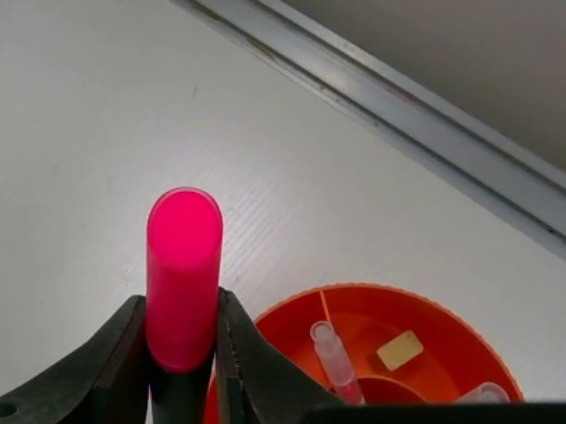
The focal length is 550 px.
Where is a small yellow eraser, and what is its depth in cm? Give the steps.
Pixel: (399, 349)
Edges: (381, 362), (418, 339)
Size in pixels = √((418 - 381)² + (362 - 339)²) = 44 px
Actual size ≈ 2.2 cm
Depth = focal length · actual size / size in pixels = 550 · 2.2 / 44 = 27.5 cm
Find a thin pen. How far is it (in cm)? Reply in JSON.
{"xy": [333, 363], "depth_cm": 19.7}
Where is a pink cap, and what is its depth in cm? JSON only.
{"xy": [184, 252], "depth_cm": 10.6}
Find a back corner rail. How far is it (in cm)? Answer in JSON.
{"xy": [310, 49], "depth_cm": 42.3}
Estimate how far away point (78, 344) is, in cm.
36.0
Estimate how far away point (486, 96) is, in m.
0.388
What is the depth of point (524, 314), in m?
0.338
